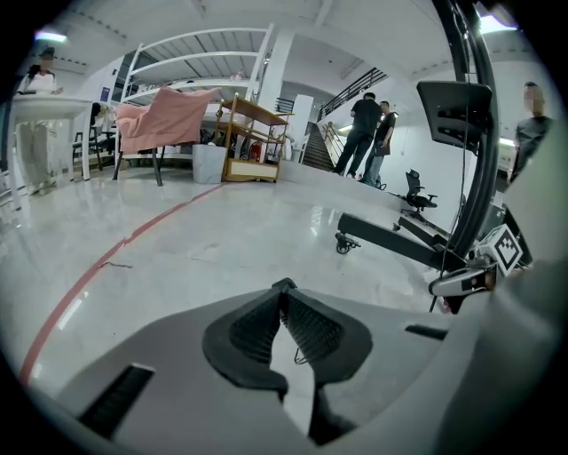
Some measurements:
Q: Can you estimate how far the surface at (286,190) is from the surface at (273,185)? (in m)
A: Close to 0.207 m.
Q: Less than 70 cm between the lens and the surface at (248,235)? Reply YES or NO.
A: YES
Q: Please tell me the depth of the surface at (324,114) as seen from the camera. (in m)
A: 5.358 m, roughly.
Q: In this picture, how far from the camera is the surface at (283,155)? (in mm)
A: The depth is 2039 mm.
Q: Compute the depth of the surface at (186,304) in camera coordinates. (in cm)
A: Approximately 15.9 cm.
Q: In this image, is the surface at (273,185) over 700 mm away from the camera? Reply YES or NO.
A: YES
